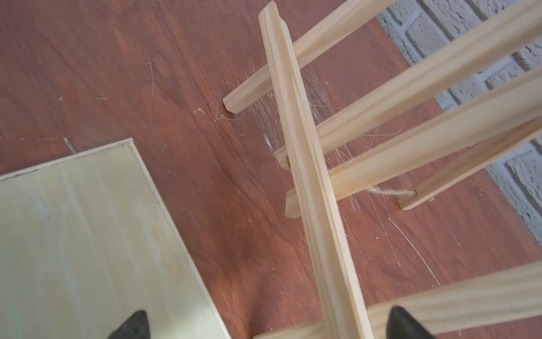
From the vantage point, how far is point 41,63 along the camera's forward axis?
19.9cm

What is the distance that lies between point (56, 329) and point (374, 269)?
22.8 centimetres

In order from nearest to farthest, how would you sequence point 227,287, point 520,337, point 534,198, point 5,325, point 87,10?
point 5,325
point 227,287
point 87,10
point 520,337
point 534,198

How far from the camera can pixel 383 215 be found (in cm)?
28.2

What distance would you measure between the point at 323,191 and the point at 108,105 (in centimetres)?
17.7

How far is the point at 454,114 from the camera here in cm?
11.8

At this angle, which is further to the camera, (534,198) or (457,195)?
(534,198)

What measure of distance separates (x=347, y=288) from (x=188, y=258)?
0.360 feet

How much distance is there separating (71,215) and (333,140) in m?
0.163

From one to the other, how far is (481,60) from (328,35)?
94 millimetres

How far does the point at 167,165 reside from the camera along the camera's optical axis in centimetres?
20.7

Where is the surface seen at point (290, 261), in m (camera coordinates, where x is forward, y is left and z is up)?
(0.216, -0.015, -0.067)

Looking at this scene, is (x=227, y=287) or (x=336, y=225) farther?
(x=227, y=287)

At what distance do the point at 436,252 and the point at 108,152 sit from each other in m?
0.323

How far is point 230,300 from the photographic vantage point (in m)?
0.185

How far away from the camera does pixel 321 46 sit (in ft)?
0.630

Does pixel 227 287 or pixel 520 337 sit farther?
pixel 520 337

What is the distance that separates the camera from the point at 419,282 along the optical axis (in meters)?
0.265

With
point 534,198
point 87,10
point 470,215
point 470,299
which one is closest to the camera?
point 470,299

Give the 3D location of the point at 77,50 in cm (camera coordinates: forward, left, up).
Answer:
(21.6, 15.5, 9.0)

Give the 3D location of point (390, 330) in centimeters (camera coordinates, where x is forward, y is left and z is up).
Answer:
(9.3, -4.0, -5.0)

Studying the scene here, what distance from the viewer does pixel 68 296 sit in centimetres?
15.0

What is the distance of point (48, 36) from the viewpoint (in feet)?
0.691
